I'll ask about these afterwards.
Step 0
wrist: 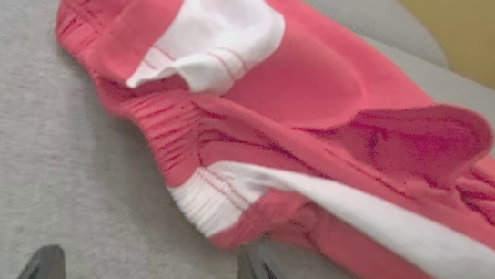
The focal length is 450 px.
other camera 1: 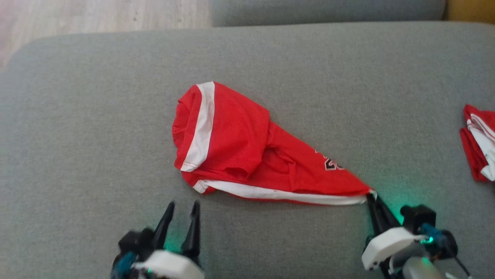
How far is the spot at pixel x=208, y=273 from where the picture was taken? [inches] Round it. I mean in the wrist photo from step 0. about 5 inches
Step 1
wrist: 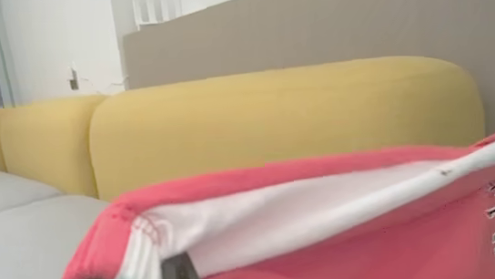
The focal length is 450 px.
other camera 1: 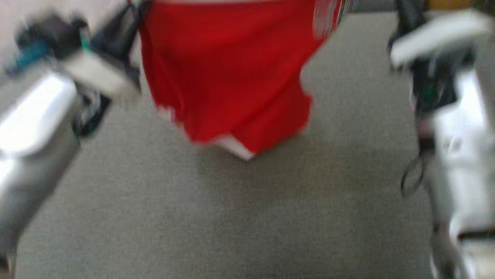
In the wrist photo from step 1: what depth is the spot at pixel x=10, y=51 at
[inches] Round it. about 112 inches
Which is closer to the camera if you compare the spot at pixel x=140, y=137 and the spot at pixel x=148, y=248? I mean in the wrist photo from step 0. the spot at pixel x=148, y=248
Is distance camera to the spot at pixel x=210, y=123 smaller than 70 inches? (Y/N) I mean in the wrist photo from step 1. Y
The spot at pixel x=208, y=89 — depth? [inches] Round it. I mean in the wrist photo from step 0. about 6 inches
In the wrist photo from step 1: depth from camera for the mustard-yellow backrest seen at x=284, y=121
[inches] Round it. about 36 inches
